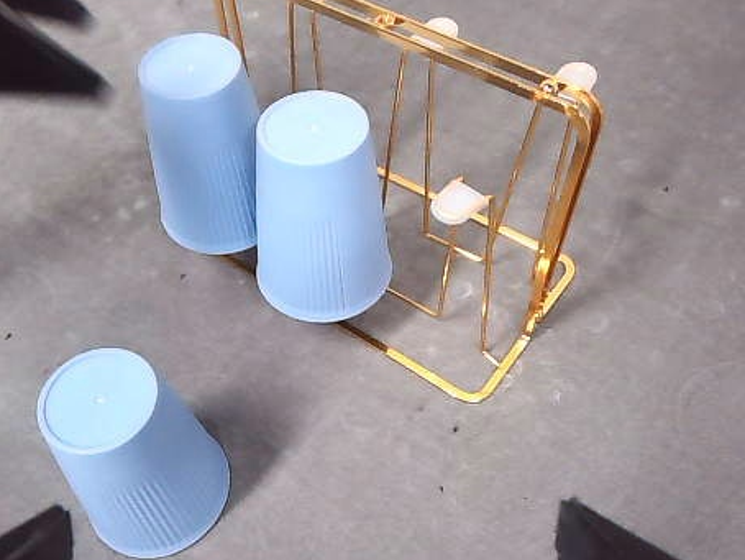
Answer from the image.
[request] How wide does the desk cup measure? Answer in a sentence.
[reply] From the image, the width of the desk cup is estimated at 0.067 meters.
[request] Where along the depth axis is the desk cup, counting from the camera? Answer in a sentence.
[reply] The distance between the lens and the desk cup is 0.337 meters.
